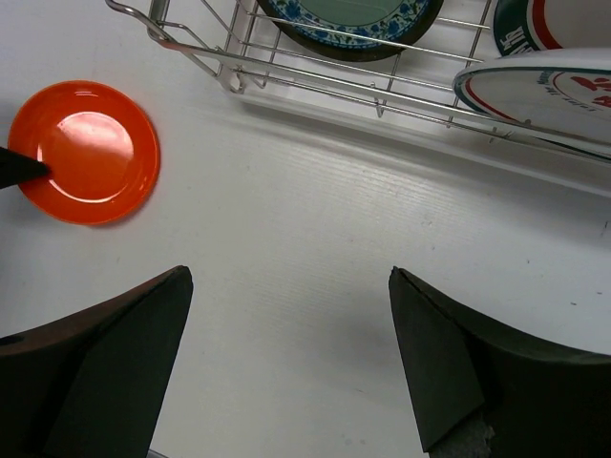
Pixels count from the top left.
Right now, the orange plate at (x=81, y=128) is three hundred eighty-three millimetres from the gripper tips.
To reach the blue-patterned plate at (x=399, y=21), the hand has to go right.
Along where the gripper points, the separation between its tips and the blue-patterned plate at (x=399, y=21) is two hundred twenty-three millimetres.
